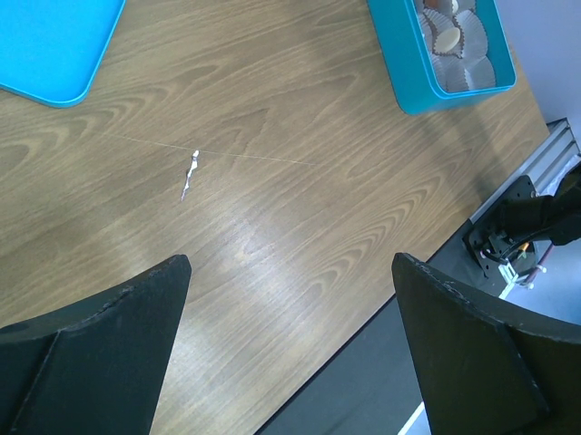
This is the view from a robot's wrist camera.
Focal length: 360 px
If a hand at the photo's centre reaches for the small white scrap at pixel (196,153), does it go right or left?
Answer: left
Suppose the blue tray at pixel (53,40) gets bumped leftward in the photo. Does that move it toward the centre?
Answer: no
